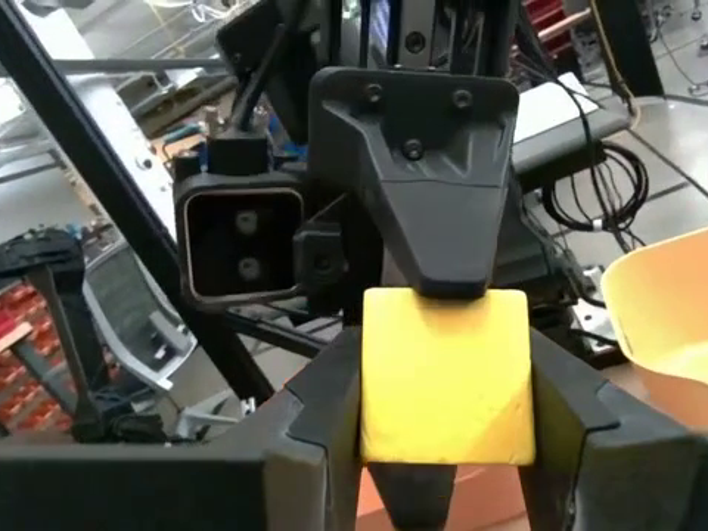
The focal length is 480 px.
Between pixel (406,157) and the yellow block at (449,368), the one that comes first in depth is the yellow block at (449,368).
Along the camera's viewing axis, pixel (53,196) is 4.224 m out.
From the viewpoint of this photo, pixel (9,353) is 2.488 m away.
